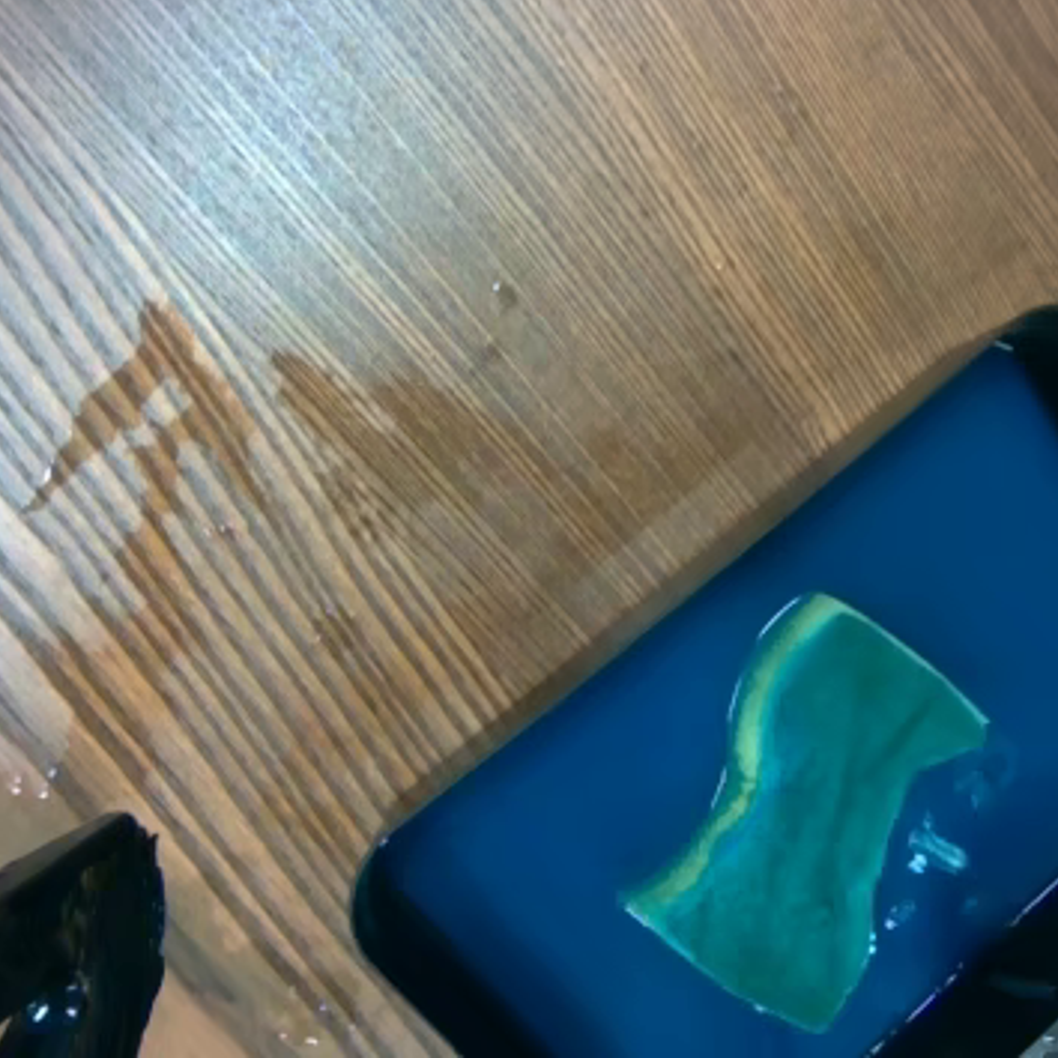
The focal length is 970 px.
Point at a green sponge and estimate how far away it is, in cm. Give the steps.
Pixel: (853, 718)
Opposite edges: (719, 982), (897, 640)
Size in pixels = √((897 − 719)² + (982 − 640)²) = 386 px
Actual size ≈ 11.1 cm
Depth = focal length × actual size ÷ size in pixels = 970 × 11.1 ÷ 386 = 27.9 cm
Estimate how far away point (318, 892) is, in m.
0.280
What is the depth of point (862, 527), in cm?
30.7
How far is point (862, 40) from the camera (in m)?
0.301
